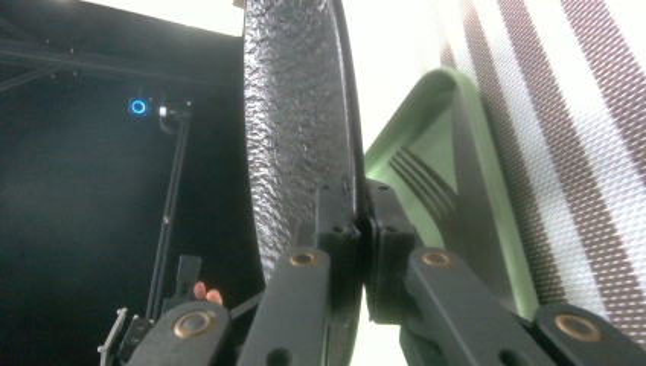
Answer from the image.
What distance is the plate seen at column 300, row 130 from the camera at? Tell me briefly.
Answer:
That's 174 mm.
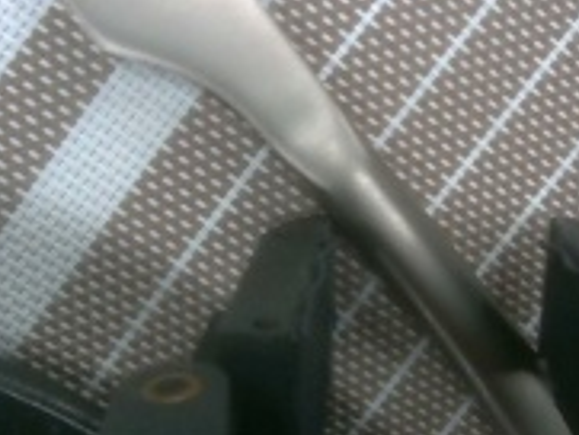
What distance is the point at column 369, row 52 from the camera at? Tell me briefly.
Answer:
That's 103 mm.
